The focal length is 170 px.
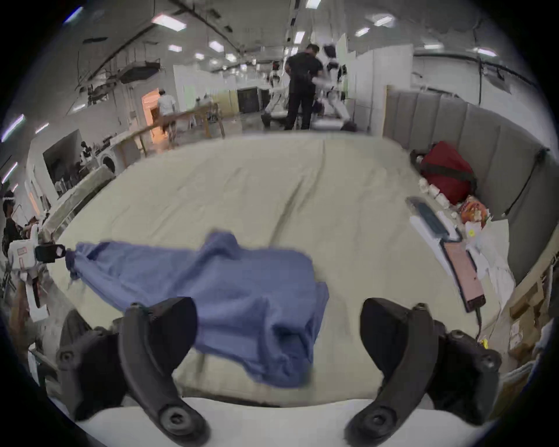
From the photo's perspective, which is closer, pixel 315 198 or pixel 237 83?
pixel 315 198

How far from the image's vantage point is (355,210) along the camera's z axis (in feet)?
0.98

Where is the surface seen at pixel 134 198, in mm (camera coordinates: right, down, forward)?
(-509, -87, 429)

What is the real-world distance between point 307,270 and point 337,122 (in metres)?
2.44

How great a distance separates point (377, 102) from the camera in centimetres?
207.7

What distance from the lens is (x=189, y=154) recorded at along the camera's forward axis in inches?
28.10

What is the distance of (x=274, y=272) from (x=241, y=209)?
16.9cm

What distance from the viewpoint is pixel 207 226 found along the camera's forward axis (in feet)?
0.96

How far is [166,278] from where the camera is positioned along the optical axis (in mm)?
201

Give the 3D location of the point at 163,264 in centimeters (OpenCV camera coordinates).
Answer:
(-19.0, 6.6, 22.2)

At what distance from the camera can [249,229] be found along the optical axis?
0.914 feet

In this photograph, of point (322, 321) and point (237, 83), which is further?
point (237, 83)

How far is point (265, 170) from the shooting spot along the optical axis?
448 millimetres

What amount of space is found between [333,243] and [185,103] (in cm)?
778.1

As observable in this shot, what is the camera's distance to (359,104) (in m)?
2.62

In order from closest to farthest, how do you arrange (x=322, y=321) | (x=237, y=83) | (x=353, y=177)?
(x=322, y=321) < (x=353, y=177) < (x=237, y=83)

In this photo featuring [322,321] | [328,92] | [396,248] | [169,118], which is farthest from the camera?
[328,92]

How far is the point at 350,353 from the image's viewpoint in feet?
0.43

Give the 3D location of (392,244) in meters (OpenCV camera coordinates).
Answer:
(0.187, 0.034, 0.233)

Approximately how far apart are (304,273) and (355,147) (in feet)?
1.99

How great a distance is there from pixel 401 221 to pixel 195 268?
1.202 feet

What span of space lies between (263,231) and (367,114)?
3.55 metres

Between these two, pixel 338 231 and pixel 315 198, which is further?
pixel 315 198
